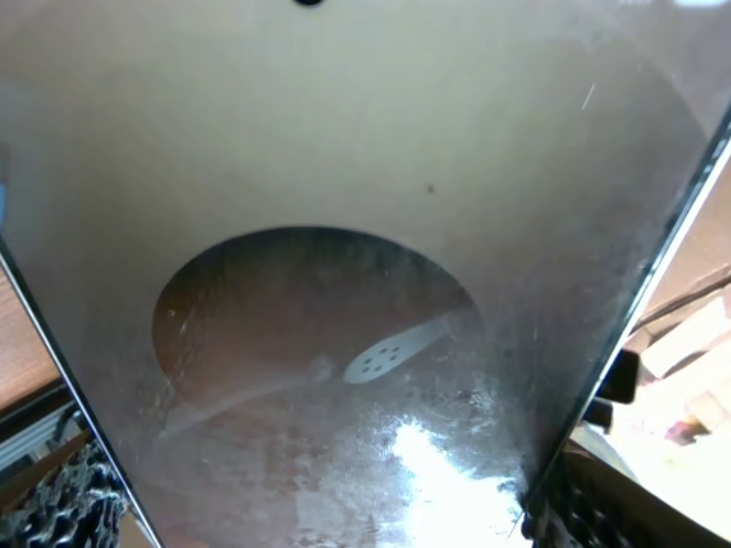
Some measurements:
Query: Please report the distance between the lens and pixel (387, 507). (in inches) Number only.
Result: 3
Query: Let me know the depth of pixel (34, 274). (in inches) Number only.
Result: 2
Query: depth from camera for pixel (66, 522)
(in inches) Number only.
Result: 3
